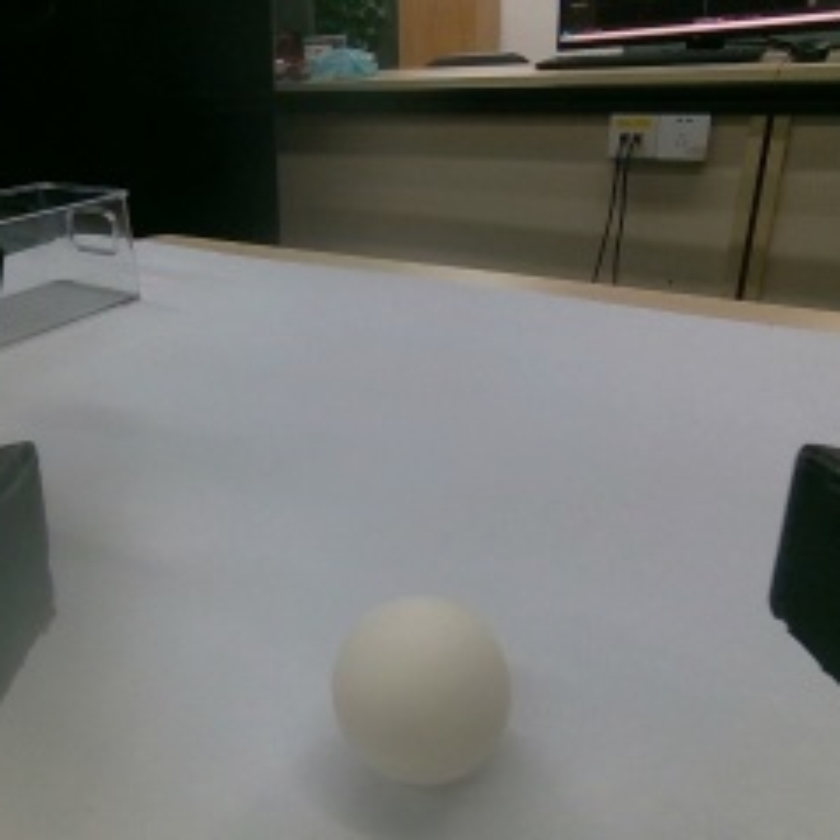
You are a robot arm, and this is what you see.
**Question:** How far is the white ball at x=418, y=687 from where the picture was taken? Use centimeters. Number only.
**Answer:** 15.4

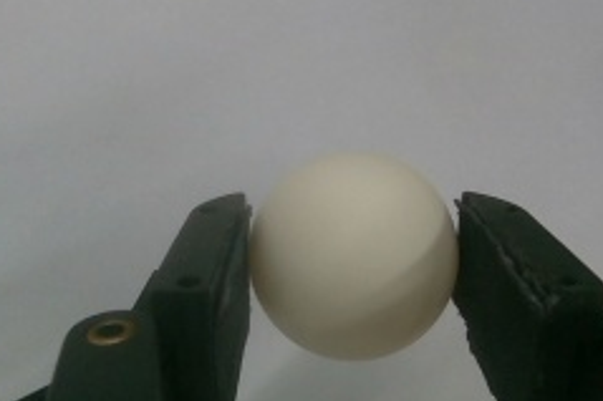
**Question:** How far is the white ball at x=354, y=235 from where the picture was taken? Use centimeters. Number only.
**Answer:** 7.7

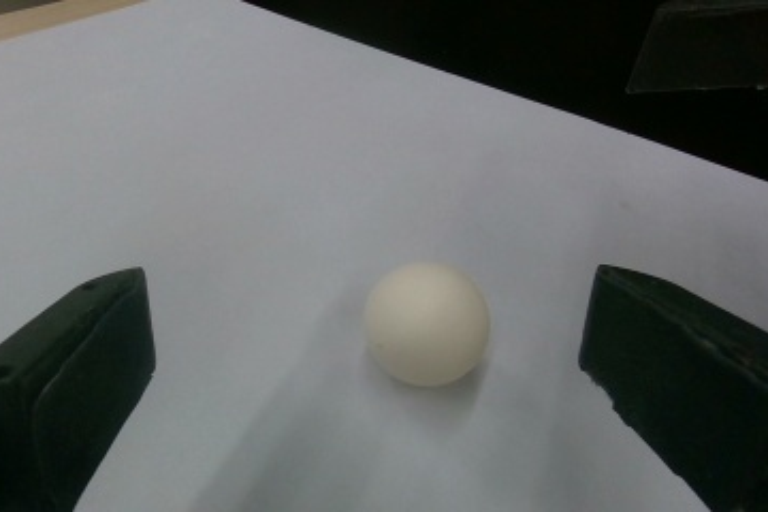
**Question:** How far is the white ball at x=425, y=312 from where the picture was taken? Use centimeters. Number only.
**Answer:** 13.6

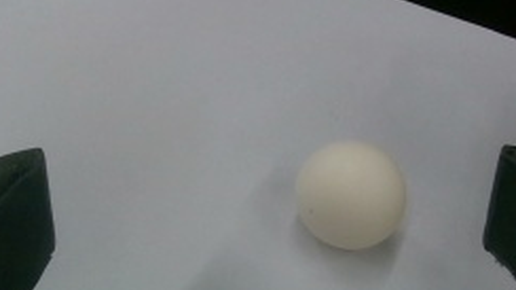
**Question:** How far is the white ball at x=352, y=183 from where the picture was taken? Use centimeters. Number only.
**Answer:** 15.6

